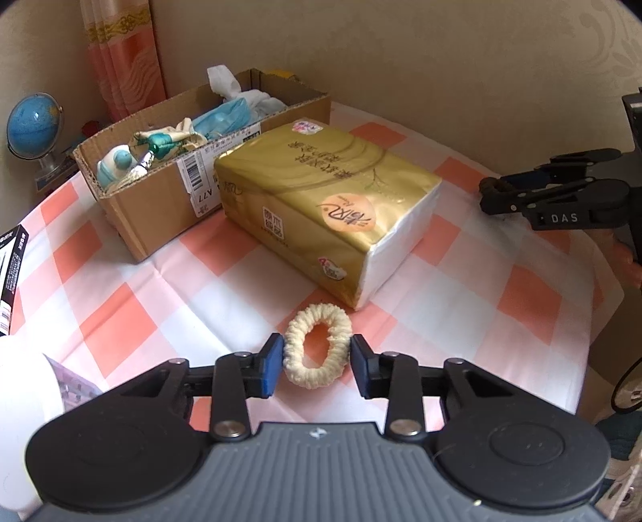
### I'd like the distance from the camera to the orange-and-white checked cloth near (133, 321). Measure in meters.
It's 0.181 meters away.

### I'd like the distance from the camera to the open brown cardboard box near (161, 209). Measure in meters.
It's 0.194 meters away.

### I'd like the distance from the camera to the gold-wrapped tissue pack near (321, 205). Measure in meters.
It's 0.161 meters away.

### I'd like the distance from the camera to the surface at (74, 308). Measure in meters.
It's 0.183 meters away.

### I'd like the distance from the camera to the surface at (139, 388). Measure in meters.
It's 0.076 meters away.

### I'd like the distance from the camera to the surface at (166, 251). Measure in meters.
It's 0.218 meters away.

